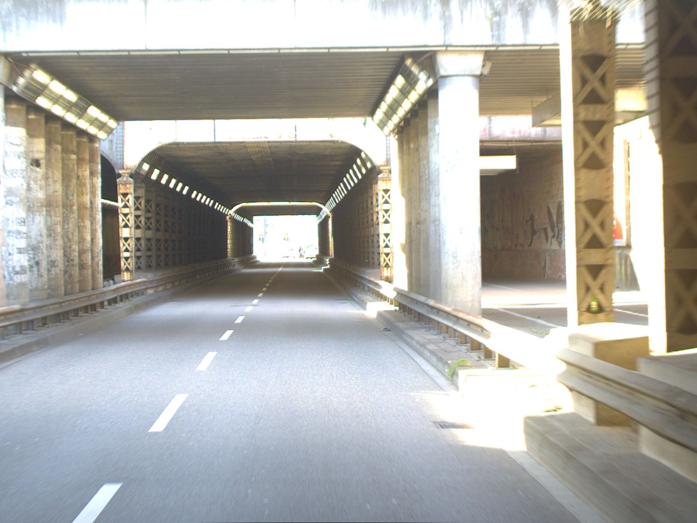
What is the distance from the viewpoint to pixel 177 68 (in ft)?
85.4

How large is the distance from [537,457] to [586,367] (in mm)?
795

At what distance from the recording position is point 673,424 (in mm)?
9029

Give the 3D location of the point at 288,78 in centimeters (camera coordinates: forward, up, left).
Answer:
(2809, 342, 113)

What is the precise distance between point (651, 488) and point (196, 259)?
57.4 m

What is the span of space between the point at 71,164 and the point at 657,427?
22.5 meters

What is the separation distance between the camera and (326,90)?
3018 cm

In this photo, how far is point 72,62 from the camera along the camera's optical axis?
2526 cm

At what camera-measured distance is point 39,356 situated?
860 inches

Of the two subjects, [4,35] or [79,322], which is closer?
[4,35]

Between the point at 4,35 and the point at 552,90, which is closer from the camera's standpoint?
the point at 4,35

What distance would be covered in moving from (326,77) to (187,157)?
989 inches

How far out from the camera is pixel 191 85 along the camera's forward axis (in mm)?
28980

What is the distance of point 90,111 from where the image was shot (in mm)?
31082

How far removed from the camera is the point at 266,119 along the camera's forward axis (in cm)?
3689

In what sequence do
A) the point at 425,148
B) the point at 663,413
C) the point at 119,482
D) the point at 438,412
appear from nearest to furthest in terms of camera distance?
the point at 663,413 → the point at 119,482 → the point at 438,412 → the point at 425,148

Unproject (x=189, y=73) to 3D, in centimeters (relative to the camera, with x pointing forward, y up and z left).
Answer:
(2697, 337, 288)

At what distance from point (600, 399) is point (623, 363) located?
16.1 inches

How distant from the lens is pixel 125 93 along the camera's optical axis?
99.9ft

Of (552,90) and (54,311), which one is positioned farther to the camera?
(552,90)

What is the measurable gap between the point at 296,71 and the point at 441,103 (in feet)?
10.1

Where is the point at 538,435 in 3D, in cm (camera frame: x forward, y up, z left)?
(1168, -135, -148)

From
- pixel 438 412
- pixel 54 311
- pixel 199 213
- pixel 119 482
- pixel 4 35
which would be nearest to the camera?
pixel 119 482
